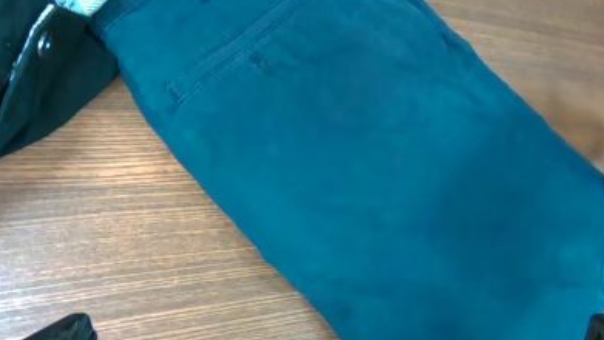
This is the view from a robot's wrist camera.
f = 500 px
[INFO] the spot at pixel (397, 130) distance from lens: 0.397 m
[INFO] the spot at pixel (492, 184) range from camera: 0.421 m
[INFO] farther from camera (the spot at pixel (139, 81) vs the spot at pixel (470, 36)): the spot at pixel (470, 36)
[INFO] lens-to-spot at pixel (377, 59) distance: 0.399 m
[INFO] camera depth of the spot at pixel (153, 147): 0.344 m
